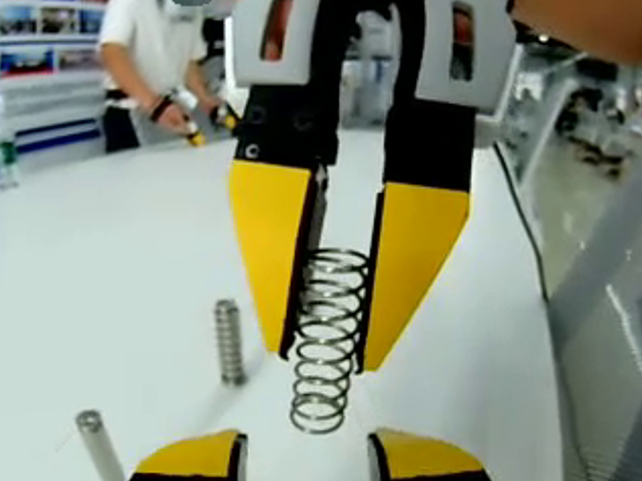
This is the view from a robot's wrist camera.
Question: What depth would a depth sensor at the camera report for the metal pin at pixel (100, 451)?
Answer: ~14.4 centimeters.

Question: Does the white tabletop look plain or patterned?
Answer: Plain, with no pattern

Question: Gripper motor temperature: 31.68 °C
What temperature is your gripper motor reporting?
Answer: 31.68 °C

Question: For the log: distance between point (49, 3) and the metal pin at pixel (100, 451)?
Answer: ~261.7 centimeters.

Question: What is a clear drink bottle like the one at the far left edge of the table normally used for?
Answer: Holding drinking water

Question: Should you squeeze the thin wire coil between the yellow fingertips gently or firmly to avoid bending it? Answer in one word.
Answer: Gently

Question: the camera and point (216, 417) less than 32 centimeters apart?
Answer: Yes.

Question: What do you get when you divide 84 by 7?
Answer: Dividing 84 by 7 gives 12.

